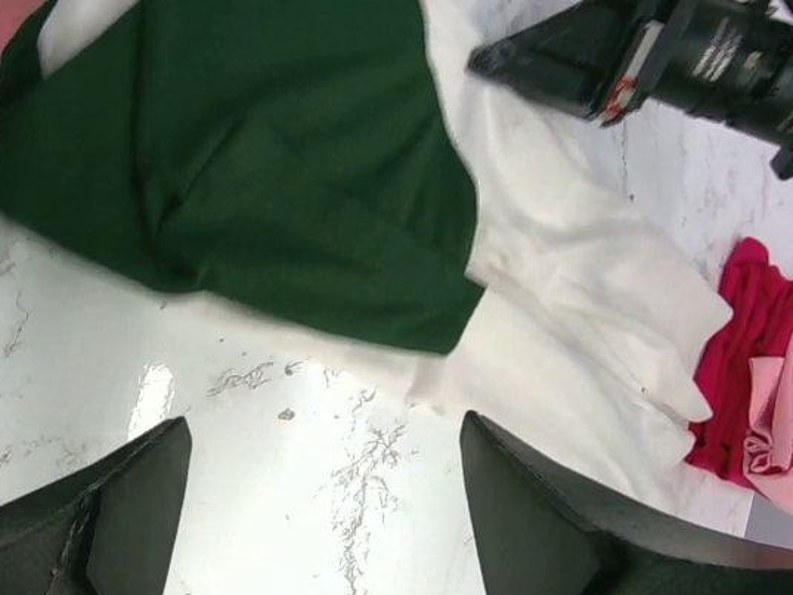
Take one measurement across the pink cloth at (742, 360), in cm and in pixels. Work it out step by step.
Actual size ≈ 23.5 cm
Edges: (714, 471), (769, 255)
Size in the image = √((769 − 714)² + (471 − 255)²) = 223 px
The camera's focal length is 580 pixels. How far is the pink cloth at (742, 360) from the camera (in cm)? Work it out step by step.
Depth = focal length × actual size ÷ size in the image = 580 × 23.5 ÷ 223 = 61.1 cm
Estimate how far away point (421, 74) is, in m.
0.344
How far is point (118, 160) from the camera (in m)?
0.264
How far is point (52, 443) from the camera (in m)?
0.265
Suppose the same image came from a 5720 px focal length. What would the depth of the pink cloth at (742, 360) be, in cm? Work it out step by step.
Depth = focal length × actual size ÷ size in the image = 5720 × 23.5 ÷ 223 = 602.8 cm
